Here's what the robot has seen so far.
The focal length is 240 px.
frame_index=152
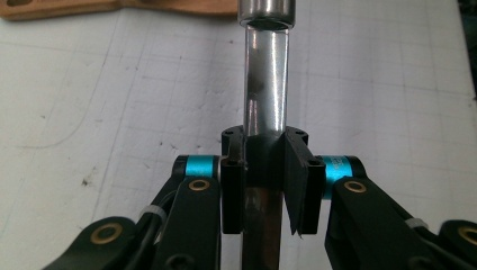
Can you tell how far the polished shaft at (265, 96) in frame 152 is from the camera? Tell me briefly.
9.8 cm, roughly.

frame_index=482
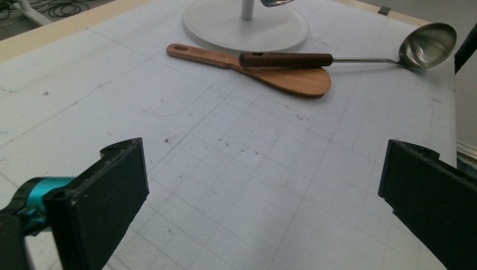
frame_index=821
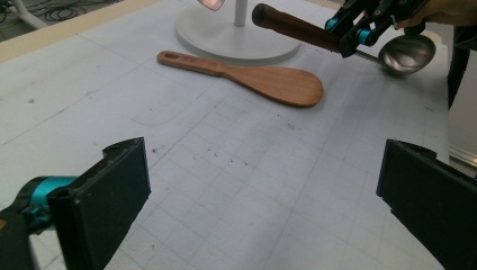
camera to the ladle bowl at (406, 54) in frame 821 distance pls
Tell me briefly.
Estimated at 35.2 cm.

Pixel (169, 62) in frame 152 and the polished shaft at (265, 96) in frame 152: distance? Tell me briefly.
Straight line: 10.9 cm.

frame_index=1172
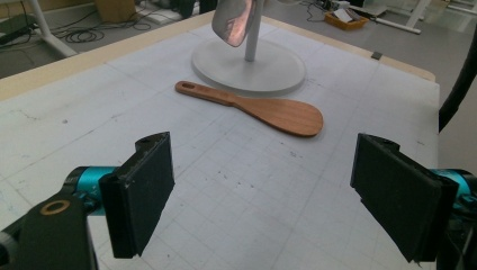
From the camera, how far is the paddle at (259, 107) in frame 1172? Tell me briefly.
34.9 cm or so.

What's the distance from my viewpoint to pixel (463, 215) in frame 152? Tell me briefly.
Roughly 14.9 cm.

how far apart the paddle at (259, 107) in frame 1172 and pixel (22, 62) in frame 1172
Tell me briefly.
Looks like 175.3 cm.

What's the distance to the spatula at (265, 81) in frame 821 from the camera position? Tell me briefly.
30.9 cm from the camera.

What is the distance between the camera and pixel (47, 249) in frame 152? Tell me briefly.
Somewhere near 14.0 cm.

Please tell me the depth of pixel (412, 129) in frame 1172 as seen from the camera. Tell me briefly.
Around 36.6 cm.

